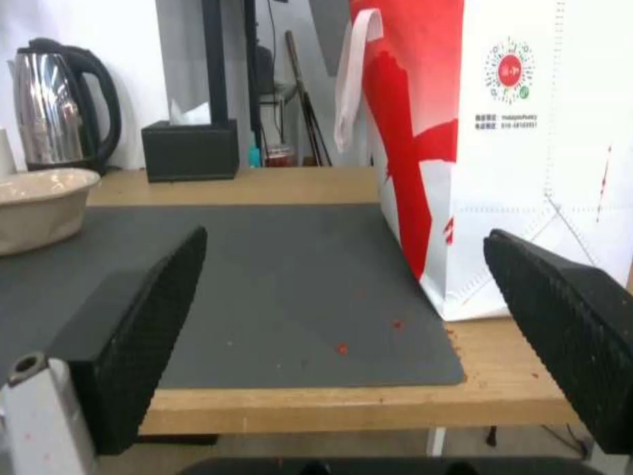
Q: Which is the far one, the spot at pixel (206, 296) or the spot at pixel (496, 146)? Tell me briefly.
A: The spot at pixel (206, 296) is more distant.
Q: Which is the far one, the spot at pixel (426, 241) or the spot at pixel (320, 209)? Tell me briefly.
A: The spot at pixel (320, 209) is more distant.
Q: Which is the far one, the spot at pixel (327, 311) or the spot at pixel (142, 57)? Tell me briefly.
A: The spot at pixel (142, 57) is more distant.
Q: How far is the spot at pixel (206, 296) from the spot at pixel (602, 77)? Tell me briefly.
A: I'd say 42.7 centimeters.
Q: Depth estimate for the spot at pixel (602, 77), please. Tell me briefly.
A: About 29.3 centimeters from the camera.
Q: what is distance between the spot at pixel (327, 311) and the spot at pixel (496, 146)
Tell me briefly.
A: About 20.8 centimeters apart.
